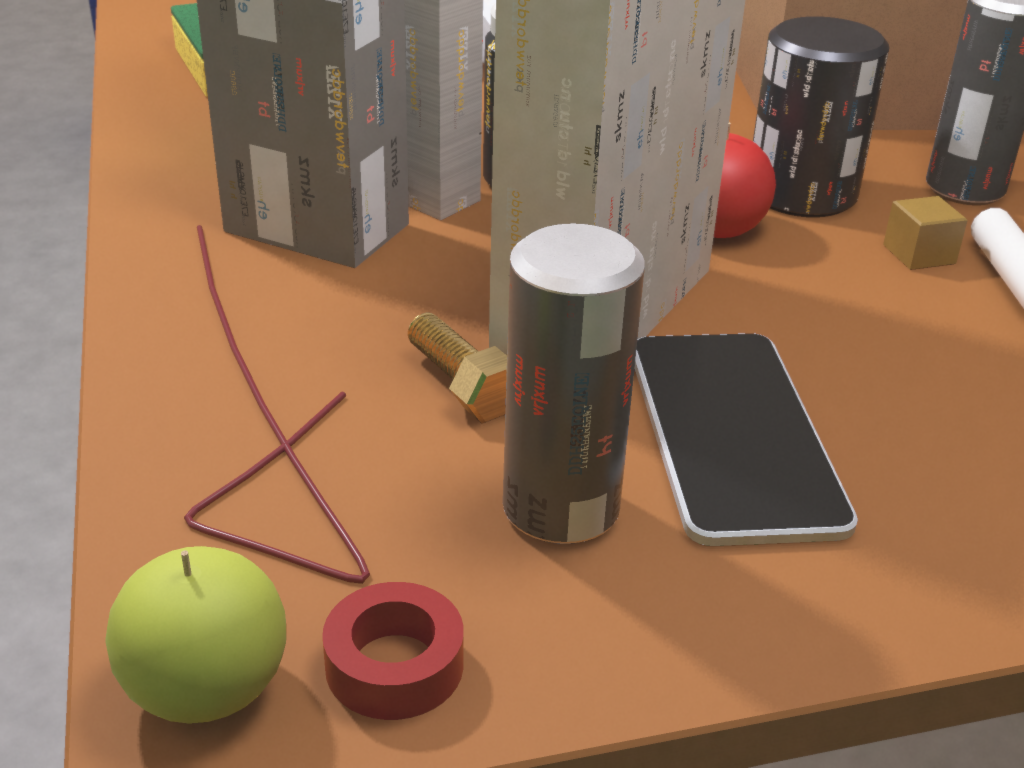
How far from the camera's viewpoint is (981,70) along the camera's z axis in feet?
2.570

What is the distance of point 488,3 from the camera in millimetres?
1022

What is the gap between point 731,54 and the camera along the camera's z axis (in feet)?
2.182

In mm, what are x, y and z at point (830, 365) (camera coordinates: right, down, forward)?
(171, -10, 672)

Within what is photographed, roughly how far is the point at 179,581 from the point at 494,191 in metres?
0.249

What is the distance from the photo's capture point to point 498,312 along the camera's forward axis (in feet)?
2.078

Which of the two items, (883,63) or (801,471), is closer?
(801,471)

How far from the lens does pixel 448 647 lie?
1.550 feet

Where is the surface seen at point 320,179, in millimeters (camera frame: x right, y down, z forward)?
(-110, -117, 718)

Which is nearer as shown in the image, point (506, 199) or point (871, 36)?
point (506, 199)

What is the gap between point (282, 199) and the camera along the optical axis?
2.425 ft

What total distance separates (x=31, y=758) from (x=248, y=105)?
1133 mm

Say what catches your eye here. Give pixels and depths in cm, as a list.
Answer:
- bolt (464, 366): 61.2 cm
- cube (924, 232): 74.5 cm

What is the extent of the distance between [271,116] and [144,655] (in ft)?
1.221

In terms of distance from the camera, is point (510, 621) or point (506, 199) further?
point (506, 199)

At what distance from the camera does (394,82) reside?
723 mm

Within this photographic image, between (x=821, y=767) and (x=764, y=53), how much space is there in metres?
0.988

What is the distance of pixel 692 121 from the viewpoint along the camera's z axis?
0.646 metres
